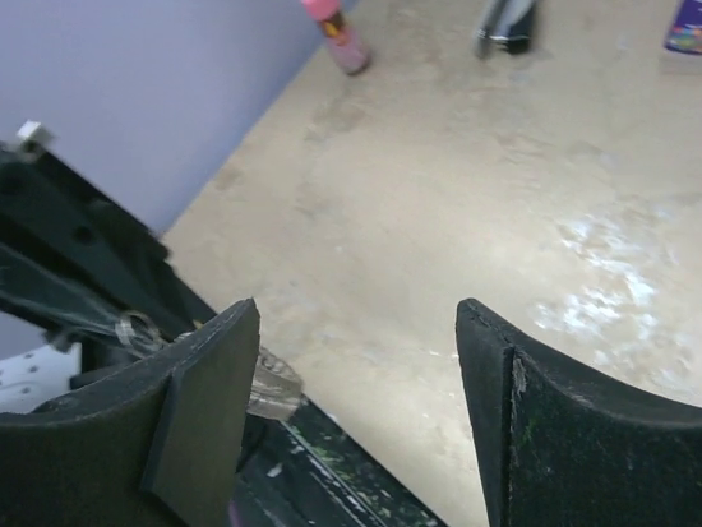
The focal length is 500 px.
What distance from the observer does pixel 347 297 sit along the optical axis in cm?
52.9

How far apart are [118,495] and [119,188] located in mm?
695

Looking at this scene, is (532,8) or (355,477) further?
(532,8)

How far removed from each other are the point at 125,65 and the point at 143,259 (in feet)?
1.597

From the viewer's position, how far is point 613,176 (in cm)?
45.3

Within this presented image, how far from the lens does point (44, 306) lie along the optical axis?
212 millimetres

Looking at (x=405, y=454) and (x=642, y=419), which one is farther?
(x=405, y=454)

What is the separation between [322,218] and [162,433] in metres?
0.527

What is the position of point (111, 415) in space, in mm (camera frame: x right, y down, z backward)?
(-32, 20, -67)

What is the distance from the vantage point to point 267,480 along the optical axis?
0.468 meters

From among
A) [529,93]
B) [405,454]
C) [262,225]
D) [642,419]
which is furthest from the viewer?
[262,225]

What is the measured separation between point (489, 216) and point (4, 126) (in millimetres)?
550

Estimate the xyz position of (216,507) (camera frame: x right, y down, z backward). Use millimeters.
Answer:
(-29, 53, -109)

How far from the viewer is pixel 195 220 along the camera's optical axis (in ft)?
2.356

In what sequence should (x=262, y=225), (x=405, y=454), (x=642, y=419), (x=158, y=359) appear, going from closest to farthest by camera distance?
(x=642, y=419) < (x=158, y=359) < (x=405, y=454) < (x=262, y=225)

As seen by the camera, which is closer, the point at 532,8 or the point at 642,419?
the point at 642,419

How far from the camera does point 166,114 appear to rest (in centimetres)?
68.9

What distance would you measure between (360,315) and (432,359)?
9.2 cm

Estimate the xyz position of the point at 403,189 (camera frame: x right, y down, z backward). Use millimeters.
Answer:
(60, -83, -563)

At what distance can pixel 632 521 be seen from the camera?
5.8 centimetres

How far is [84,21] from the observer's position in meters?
0.582

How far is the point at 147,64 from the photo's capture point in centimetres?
64.7

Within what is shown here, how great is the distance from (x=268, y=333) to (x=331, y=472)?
16.9cm
